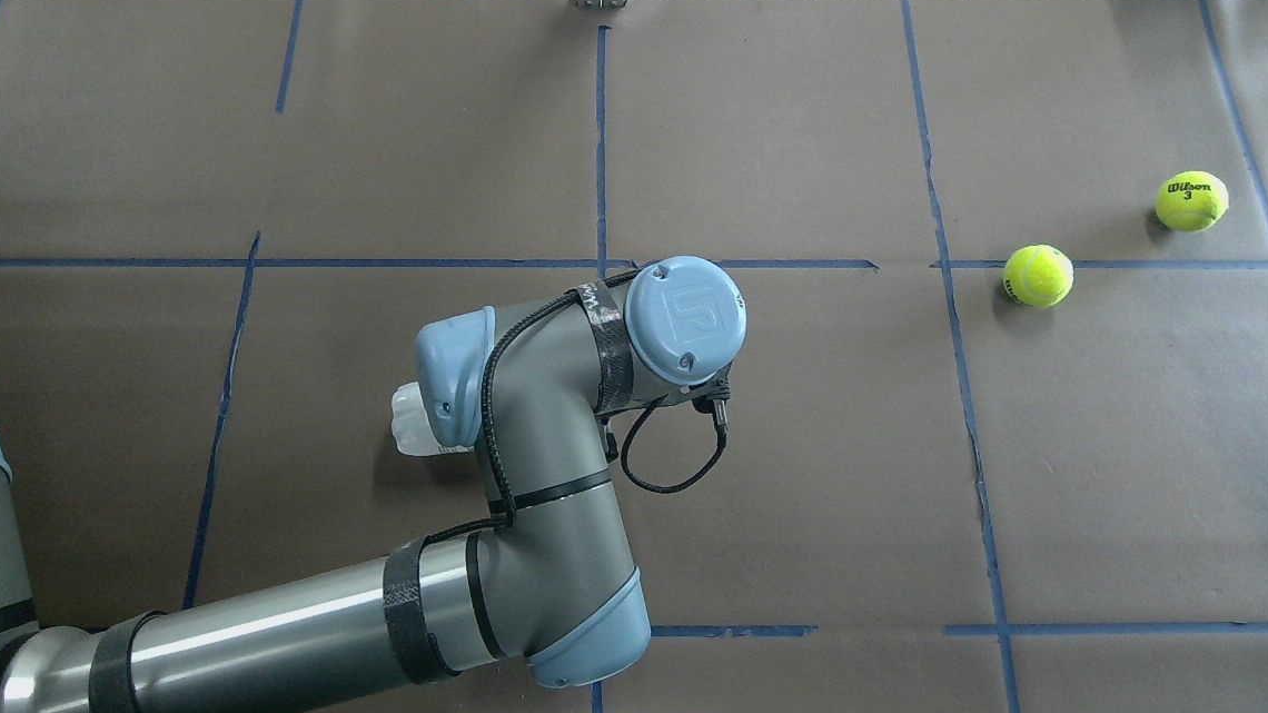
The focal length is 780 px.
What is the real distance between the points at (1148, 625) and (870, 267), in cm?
45.3
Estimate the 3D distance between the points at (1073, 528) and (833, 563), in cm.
25.0
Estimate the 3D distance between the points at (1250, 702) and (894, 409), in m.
0.419
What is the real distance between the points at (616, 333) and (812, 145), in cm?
60.7
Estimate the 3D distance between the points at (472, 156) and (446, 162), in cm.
3.2
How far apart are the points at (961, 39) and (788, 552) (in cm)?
71.1
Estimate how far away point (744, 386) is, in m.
0.848
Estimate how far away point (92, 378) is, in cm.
84.4
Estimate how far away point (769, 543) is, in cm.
78.8
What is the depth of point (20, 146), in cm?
94.0
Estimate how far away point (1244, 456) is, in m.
0.823
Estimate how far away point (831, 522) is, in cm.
79.6
